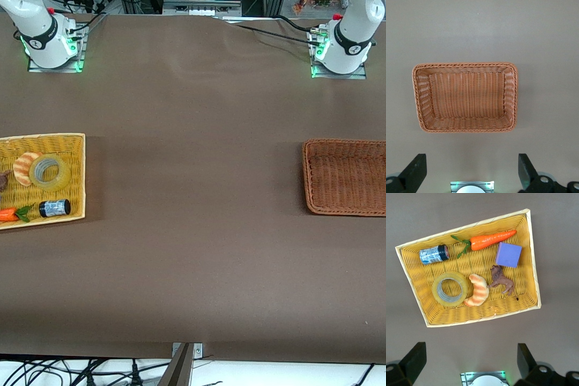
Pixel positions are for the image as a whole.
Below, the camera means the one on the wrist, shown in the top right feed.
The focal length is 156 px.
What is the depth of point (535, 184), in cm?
10.0
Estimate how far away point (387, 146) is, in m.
0.636
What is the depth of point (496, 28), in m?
0.519
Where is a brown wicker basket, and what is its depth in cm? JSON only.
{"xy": [465, 66], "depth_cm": 49.9}
